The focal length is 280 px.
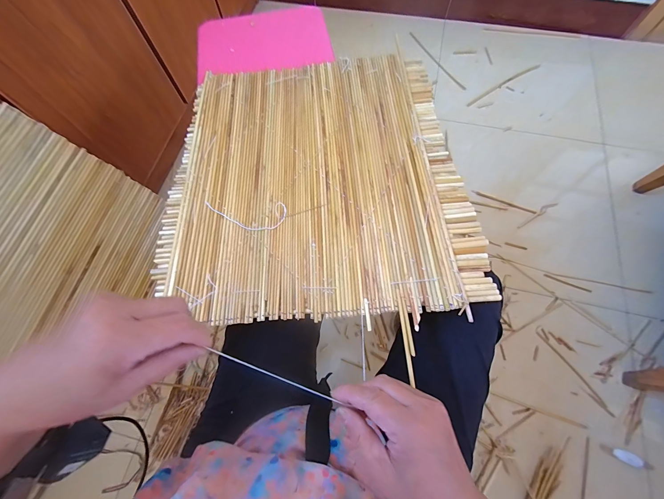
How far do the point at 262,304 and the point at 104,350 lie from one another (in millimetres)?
175

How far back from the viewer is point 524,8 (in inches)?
43.79

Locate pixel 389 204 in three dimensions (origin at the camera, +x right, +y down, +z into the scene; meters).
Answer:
(0.076, -0.059, 0.377)

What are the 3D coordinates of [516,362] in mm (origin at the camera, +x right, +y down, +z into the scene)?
(478, 294, 739)

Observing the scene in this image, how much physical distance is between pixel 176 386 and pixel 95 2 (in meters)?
0.923

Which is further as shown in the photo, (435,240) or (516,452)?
(516,452)

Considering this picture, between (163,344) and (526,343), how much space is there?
0.868 metres

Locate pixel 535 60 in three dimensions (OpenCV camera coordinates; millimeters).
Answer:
(802, -746, 1124)

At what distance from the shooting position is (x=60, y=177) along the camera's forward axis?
56.4 cm

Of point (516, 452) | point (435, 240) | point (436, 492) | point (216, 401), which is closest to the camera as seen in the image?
point (436, 492)

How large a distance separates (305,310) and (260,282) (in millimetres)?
68

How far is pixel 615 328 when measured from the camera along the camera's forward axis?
76.1 cm

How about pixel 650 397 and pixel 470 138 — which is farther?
pixel 470 138

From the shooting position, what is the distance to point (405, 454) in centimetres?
20.0

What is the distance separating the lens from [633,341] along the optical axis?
0.745m

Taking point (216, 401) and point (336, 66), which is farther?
point (336, 66)

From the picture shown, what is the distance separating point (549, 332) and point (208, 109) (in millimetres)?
959

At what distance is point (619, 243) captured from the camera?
845 millimetres

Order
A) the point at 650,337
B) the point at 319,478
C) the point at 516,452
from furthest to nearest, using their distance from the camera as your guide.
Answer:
1. the point at 650,337
2. the point at 516,452
3. the point at 319,478

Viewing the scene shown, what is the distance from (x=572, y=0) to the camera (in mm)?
1065

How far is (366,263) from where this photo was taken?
34.8cm

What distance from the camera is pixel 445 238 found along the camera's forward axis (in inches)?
13.72

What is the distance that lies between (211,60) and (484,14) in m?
1.202
